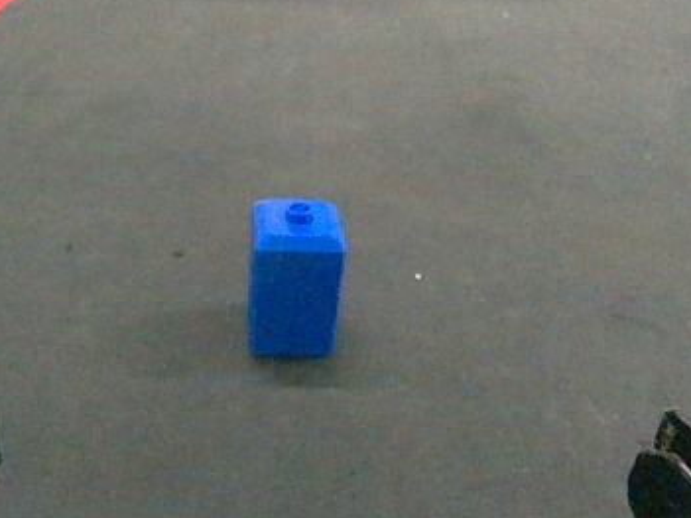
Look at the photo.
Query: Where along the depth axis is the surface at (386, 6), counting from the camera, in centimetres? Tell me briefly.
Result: Seen from the camera, the surface at (386, 6) lies at a depth of 101.6 centimetres.
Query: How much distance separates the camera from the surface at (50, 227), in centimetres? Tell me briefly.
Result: From the lens, the surface at (50, 227) is about 50.3 centimetres away.
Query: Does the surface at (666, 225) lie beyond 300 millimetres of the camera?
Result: yes
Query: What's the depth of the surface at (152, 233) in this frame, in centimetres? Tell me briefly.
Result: The distance from the camera to the surface at (152, 233) is 50.8 centimetres.
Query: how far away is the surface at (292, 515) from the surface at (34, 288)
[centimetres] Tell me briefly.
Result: The estimated distance from the surface at (292, 515) to the surface at (34, 288) is 21.3 centimetres.
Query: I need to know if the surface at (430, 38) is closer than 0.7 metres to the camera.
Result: no
